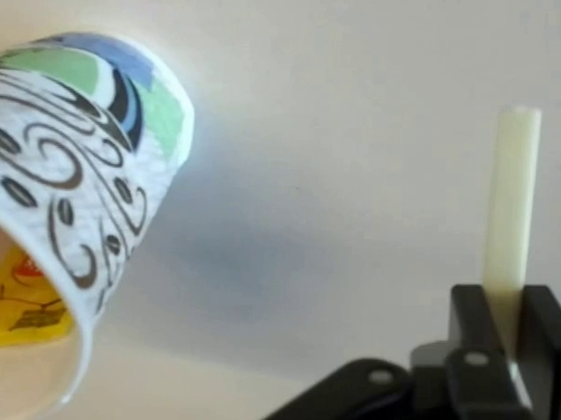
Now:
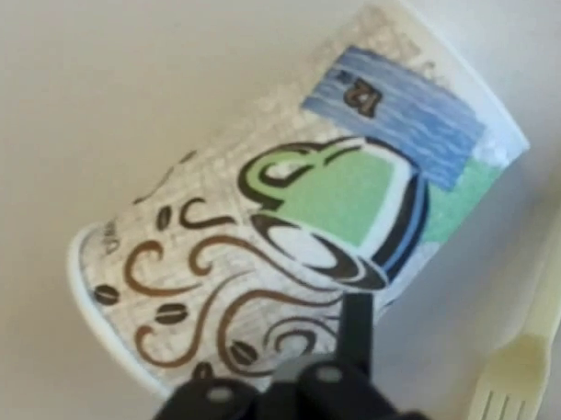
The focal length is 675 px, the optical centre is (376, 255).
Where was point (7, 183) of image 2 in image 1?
out of view
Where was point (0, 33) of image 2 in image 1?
out of view
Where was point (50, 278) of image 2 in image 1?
out of view
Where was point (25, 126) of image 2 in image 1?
out of view
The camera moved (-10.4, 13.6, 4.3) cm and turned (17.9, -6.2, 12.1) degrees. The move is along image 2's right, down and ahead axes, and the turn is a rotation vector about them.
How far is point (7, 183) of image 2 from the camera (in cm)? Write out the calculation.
Match in image 1: out of view, so can't triangulate
Depth by eye ≈ 25.6 cm
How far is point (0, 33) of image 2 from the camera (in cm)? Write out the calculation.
Match in image 1: out of view, so can't triangulate
Depth by eye ≈ 23.8 cm
